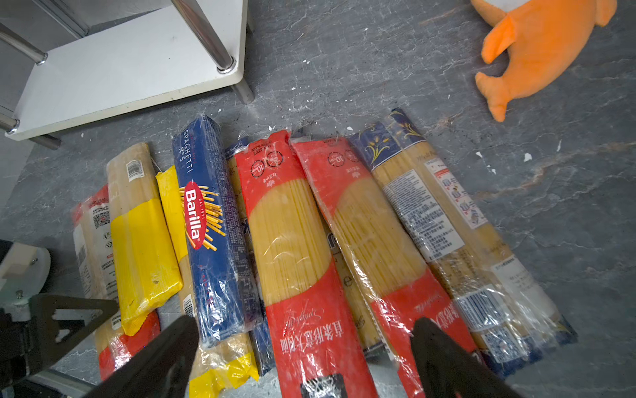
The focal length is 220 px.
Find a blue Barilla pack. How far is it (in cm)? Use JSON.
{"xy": [226, 293], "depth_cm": 22.6}
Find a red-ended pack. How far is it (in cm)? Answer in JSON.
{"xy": [321, 365], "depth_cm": 18.9}
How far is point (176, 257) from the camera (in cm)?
30.4
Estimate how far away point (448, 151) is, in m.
0.28
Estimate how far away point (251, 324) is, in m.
0.22
